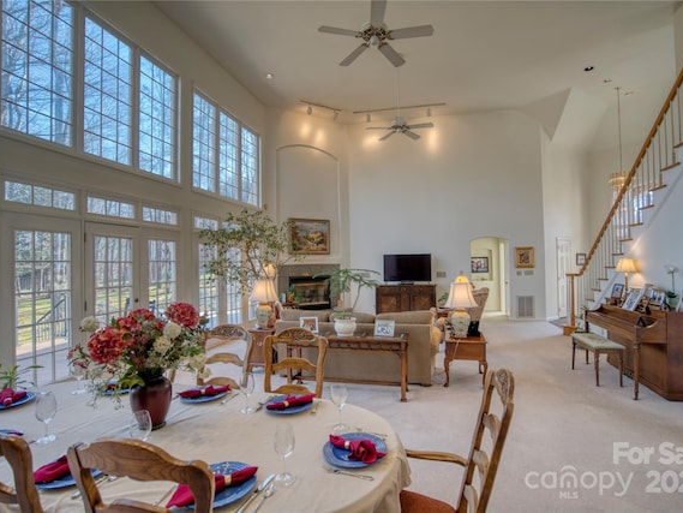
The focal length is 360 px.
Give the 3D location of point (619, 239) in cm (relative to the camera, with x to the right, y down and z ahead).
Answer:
(409, -25, 515)

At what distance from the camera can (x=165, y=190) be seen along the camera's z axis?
18.6 ft

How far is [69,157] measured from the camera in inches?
163

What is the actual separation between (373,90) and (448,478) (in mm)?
7696

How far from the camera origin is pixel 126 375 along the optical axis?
1511mm

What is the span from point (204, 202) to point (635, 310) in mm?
6708

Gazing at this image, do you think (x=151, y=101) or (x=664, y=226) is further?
(x=151, y=101)

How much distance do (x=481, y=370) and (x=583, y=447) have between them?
188 cm

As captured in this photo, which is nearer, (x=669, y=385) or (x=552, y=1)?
(x=669, y=385)

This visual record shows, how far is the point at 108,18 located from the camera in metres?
4.68

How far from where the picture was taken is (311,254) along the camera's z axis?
367 inches

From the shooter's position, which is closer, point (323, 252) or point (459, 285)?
point (459, 285)

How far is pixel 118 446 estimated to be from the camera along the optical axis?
2.83 feet

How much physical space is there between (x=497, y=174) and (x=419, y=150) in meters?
2.10

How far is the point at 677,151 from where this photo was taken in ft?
12.9

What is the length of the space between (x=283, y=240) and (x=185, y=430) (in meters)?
6.90

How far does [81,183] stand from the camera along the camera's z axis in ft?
14.0

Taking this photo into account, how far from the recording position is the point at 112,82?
15.9 feet

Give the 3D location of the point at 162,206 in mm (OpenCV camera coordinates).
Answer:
(-2737, -775, 5620)

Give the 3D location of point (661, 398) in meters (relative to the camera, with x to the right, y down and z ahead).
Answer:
(3.31, 1.46, 3.61)

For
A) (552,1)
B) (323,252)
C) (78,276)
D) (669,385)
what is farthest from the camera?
(323,252)

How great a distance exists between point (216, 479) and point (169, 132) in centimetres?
597

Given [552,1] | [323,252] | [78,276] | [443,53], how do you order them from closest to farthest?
[78,276]
[552,1]
[443,53]
[323,252]
